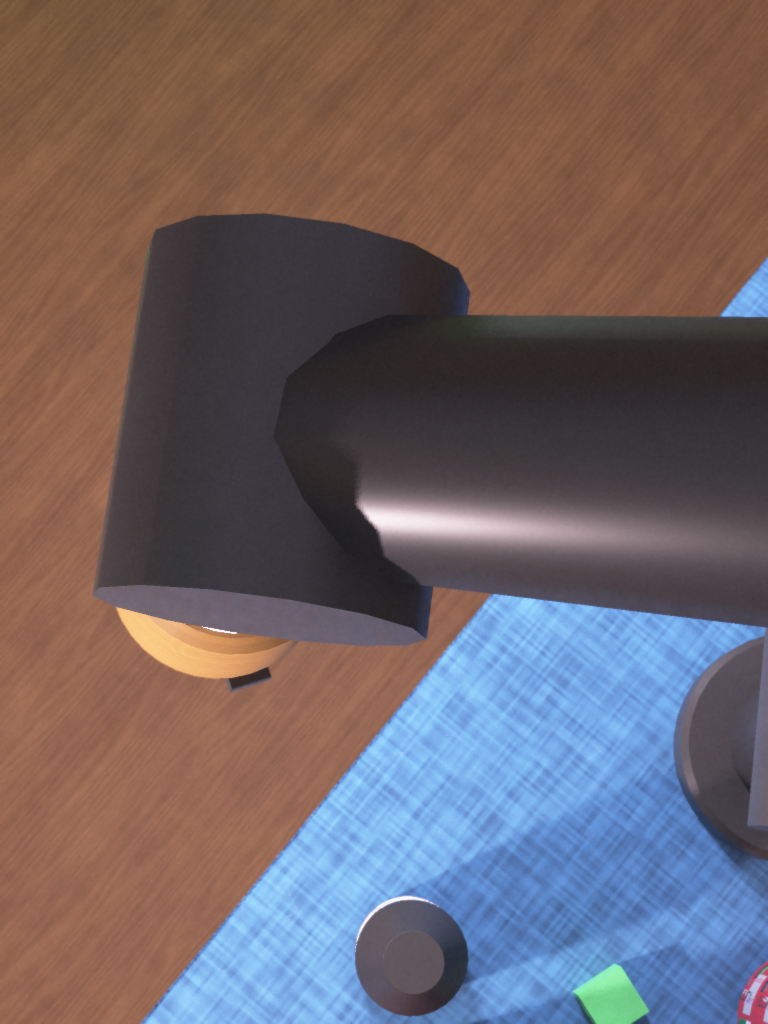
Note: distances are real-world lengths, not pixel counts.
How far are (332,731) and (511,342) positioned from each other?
62.71 inches

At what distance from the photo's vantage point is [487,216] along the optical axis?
2.16 m

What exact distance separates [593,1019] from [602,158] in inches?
51.91

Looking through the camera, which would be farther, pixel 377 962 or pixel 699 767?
pixel 699 767

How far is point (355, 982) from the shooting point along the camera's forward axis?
1.09 metres

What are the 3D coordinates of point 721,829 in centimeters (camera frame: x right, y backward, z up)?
(19.0, -107.3, -17.9)

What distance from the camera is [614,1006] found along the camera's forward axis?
3.471ft

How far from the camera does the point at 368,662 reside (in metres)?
2.07

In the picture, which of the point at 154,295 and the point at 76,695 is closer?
the point at 154,295

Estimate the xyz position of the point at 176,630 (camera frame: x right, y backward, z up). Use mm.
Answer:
(-74, -681, -42)

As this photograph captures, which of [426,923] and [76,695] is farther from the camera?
[76,695]

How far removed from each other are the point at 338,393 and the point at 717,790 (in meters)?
0.62

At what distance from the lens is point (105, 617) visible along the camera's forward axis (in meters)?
2.08

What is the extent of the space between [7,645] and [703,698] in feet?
3.77

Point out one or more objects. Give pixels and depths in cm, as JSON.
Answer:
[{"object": "cube", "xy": [611, 998], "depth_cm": 105.9}]

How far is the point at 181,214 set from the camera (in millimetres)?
2160

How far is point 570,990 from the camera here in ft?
3.57

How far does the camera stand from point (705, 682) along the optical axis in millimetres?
1086
